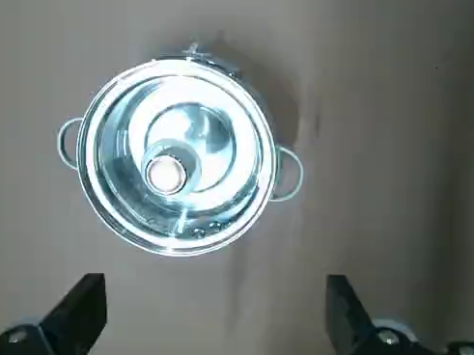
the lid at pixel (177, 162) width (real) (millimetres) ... 244
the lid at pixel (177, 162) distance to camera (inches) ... 15.8
